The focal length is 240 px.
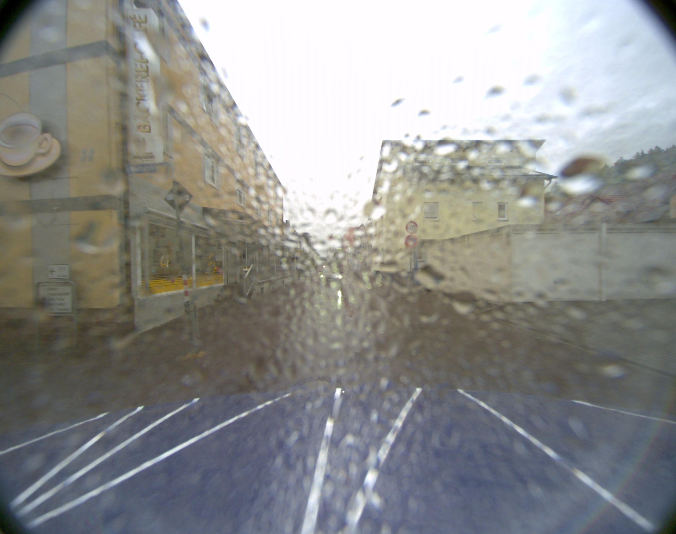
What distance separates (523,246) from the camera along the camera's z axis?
7.23 m

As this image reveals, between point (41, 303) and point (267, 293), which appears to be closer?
point (41, 303)

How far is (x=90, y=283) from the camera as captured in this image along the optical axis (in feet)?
16.9

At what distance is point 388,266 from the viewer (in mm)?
18884

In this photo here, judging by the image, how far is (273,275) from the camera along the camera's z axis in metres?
14.5

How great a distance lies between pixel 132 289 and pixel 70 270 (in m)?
1.16

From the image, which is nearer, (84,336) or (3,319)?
(84,336)

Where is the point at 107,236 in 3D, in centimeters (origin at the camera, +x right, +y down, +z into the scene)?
(-500, -72, 512)

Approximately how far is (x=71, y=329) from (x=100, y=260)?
161 centimetres

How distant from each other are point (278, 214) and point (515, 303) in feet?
66.1

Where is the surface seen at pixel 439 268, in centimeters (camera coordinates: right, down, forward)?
(496, -6, 1176)

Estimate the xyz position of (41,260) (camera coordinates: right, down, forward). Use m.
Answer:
(-6.68, -0.21, 5.33)

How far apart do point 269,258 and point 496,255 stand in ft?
51.6

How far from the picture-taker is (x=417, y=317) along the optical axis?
7658 mm

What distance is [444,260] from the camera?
36.9ft

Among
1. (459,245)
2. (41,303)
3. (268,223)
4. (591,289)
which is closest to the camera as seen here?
(41,303)

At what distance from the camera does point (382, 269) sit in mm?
20644

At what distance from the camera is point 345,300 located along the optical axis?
461 inches

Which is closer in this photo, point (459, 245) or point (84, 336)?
point (84, 336)

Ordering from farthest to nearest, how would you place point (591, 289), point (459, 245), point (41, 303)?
point (459, 245) > point (591, 289) > point (41, 303)

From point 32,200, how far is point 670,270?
694 inches

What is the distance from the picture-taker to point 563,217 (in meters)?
30.9

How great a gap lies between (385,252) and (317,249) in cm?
5746
